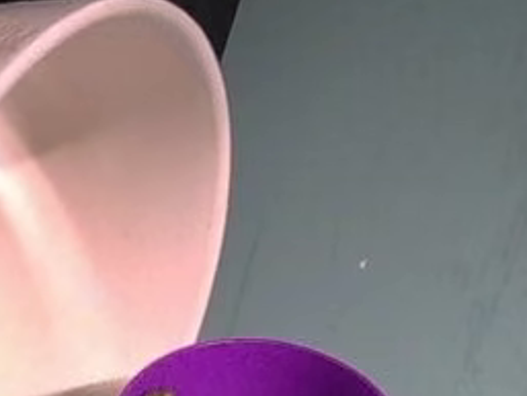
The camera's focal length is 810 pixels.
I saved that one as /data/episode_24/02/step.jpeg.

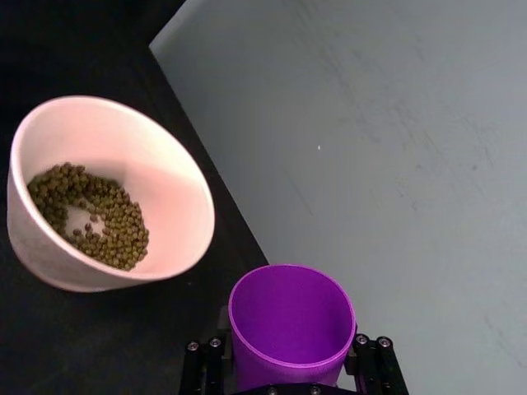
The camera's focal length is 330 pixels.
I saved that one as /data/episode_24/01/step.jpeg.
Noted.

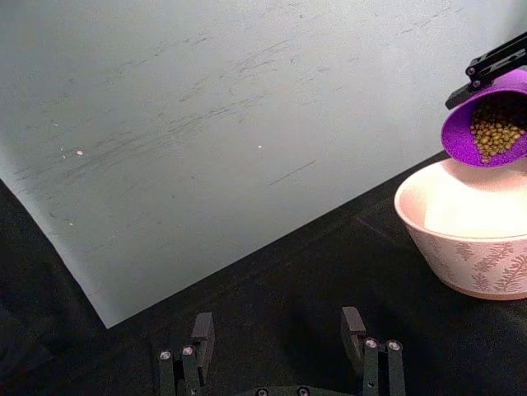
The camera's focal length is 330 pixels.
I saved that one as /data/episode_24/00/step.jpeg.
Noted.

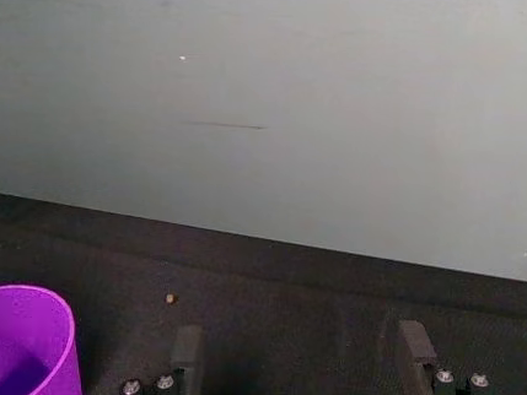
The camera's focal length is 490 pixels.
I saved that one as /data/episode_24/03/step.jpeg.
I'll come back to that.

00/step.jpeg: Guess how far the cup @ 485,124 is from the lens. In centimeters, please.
Close to 26.7 centimeters.
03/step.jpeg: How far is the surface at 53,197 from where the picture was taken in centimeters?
It's 83.2 centimeters away.
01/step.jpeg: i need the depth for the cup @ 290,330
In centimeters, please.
It's roughly 16.4 centimeters from the lens.
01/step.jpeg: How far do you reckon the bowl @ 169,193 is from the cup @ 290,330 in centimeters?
Estimated: 15.7 centimeters.
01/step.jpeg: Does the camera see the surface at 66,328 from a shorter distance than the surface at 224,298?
yes
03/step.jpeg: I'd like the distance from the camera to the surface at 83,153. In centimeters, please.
Close to 76.1 centimeters.
